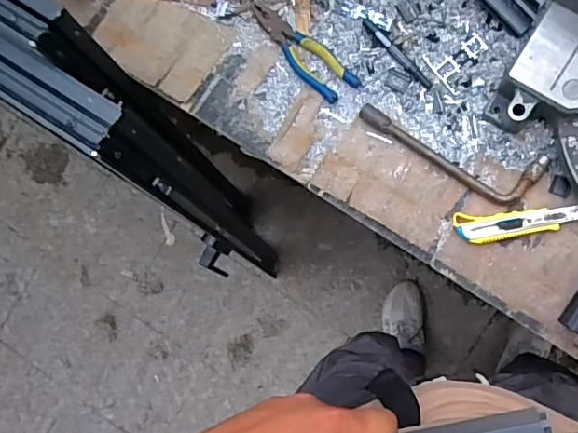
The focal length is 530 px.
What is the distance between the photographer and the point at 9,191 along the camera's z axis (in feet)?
5.659

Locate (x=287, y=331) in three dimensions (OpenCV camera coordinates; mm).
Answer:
(1, 314, 1455)

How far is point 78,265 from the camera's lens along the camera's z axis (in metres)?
1.630

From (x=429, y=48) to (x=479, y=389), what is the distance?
1.524 feet

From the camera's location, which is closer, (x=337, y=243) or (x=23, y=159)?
(x=337, y=243)

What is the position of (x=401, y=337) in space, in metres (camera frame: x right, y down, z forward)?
(0.282, 0.303, 1.284)

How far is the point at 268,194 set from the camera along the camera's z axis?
4.873ft

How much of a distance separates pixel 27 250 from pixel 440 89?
1388mm

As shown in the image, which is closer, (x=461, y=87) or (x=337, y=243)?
(x=461, y=87)

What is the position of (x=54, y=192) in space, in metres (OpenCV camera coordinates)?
(-0.662, -0.066, 1.676)

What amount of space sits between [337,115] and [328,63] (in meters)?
0.076

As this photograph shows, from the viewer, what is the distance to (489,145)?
0.690 meters

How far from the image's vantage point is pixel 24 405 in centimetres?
163.3

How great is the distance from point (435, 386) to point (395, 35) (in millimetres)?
483

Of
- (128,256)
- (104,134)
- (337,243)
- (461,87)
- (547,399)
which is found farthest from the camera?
(128,256)

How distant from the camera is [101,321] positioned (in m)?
1.596

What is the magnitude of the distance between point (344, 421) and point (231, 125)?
557 mm

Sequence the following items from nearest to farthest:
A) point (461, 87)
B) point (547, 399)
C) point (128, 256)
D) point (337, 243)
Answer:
point (547, 399) < point (461, 87) < point (337, 243) < point (128, 256)

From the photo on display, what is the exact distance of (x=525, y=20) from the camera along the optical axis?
0.674 m

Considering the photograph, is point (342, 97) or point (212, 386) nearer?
point (342, 97)

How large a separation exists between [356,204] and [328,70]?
0.654ft

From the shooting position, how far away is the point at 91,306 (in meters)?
1.606

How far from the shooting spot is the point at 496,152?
686 millimetres
